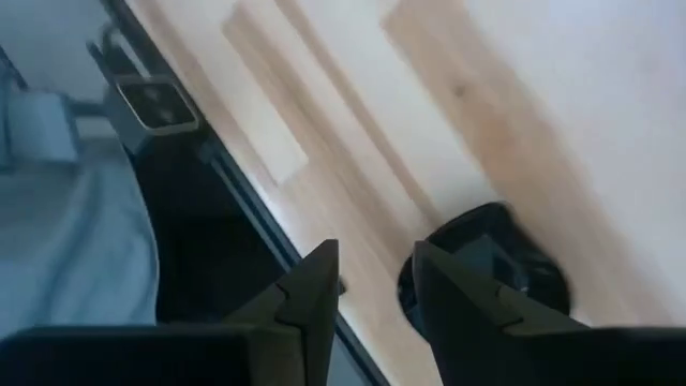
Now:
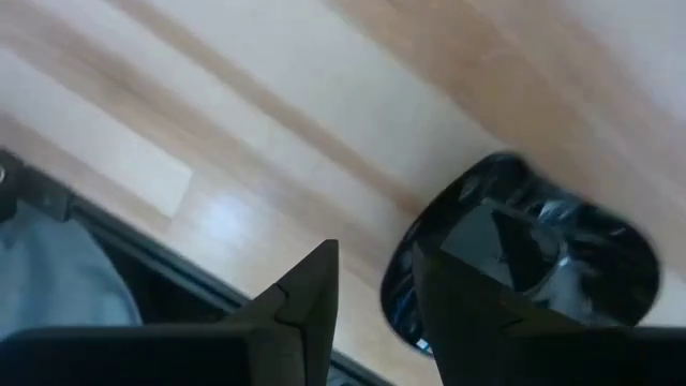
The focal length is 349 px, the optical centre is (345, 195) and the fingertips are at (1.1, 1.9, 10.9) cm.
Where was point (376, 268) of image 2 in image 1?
[399, 261]
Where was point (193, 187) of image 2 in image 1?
[304, 170]
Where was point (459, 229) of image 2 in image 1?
[461, 253]
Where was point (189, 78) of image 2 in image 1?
[335, 108]
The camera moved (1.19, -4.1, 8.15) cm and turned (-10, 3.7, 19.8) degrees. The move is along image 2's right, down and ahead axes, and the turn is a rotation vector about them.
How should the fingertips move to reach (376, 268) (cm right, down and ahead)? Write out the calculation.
Same point in image 1: (399, 261)
Lens distortion: small
Corrected for the turn = (399, 261) rotated by (10, -3.7, -19.8) degrees = (384, 182)
Disparity in y = 182 - 268 = -86 px
Pixels from centre = 182 - 195 = -13 px
Depth = (focal length × move down - pixels from centre × move ahead) / disparity = (349 × (-4.1) - (-13) × 8.15) / (-86) = (-1430.9 - (-105.95)) / (-86) = -1324.95 / (-86) = 15.4 cm
Right of the camera = (x - centre x) × depth / focal length = (376 - 345) × 15.4 / 349 = 1.4 cm
Down from the camera = (y - centre y) × depth / focal length = (268 - 195) × 15.4 / 349 = 3.2 cm
From the fingertips = (right, down, depth) - fingertips = (1.4, 3.2, 15.4) - (1.1, 1.9, 10.9) = (0.3, 1.3, 4.5) cm
Between the fingers? no
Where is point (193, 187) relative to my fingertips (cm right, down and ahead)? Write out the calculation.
Same point in image 1: (304, 170)
Lens distortion: small
Corrected for the turn = (304, 170) rotated by (10, -3.7, -19.8) degrees = (263, 128)
Disparity in x = 263 - 193 = 70 px
Pixels from centre = 263 - 345 = -82 px
Depth = (focal length × move right - pixels from centre × move ahead) / disparity = (349 × 1.19 - (-82) × 8.15) / 70 = (415.31 - (-668.3)) / 70 = 1083.61 / 70 = 15.5 cm
Right of the camera = (x - centre x) × depth / focal length = (193 - 345) × 15.5 / 349 = -6.8 cm
Down from the camera = (y - centre y) × depth / focal length = (187 - 195) × 15.5 / 349 = -0.4 cm
From the fingertips = (right, down, depth) - fingertips = (-6.8, -0.4, 15.5) - (1.1, 1.9, 10.9) = (-7.9, -2.3, 4.6) cm
Between the fingers? no
